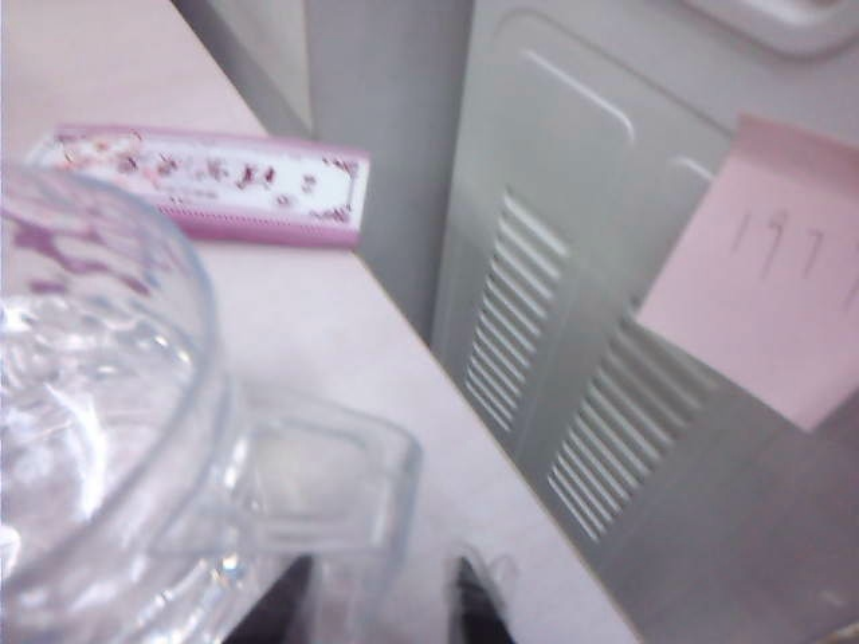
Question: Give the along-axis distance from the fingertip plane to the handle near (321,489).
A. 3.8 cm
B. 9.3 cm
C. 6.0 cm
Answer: C.

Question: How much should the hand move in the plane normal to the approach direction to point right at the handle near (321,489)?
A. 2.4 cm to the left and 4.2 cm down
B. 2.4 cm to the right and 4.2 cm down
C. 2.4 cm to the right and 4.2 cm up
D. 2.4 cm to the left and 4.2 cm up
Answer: A.

